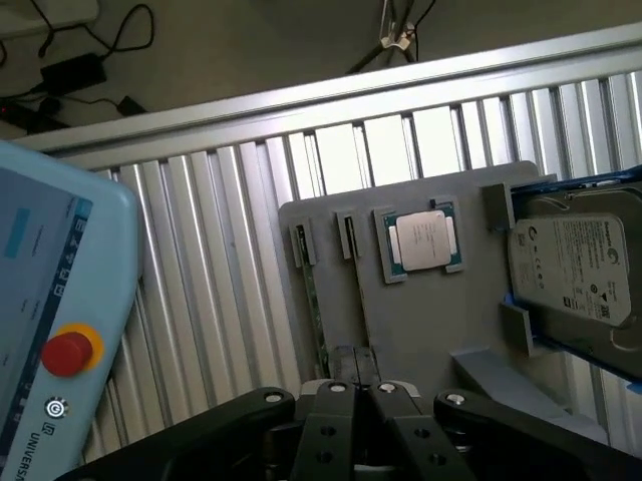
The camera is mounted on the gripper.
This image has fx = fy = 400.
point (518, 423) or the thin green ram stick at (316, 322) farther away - the thin green ram stick at (316, 322)
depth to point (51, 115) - 45.9 inches
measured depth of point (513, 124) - 12.6 inches
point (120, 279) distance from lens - 11.4 inches
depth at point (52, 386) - 11.5 inches
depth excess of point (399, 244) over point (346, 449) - 8.8 inches
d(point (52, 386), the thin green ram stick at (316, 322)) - 8.0 inches
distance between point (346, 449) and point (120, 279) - 10.3 inches
